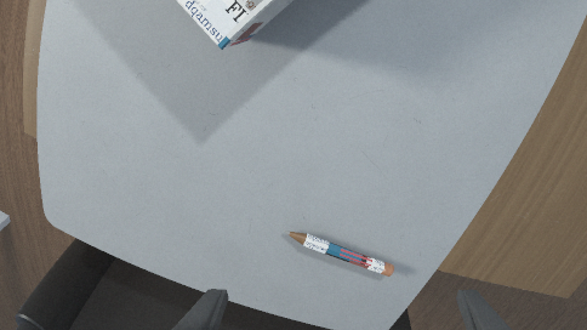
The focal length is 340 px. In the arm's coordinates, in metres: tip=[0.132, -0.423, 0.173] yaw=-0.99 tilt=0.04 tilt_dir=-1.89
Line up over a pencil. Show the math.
Pencil: at (342, 252)
Going straight down, the gripper lands at: (338, 151)
Gap right in the picture ≈ 0.002 m
Gap up in the picture ≈ -0.072 m
Picture right, in the arm's axes = (cos(yaw), sin(yaw)) = (cos(-0.99), sin(-0.99)) = (0.549, -0.836)
Picture up, in the arm's axes = (-sin(yaw), cos(yaw)) = (0.836, 0.549)
Move = gap right × picture right + gap up × picture up = 0.002 × (0.549, -0.836) + (-0.072) × (0.836, 0.549) = (-0.059, -0.041) m
New position = tip + move = (0.132, -0.423) + (-0.059, -0.041) = (0.073, -0.464) m
Length of the move = √((-0.059)² + (-0.041)²) = 0.072 m
Lined up before moving (within 0.02 m)? 0.072 ≥ 0.02, so no
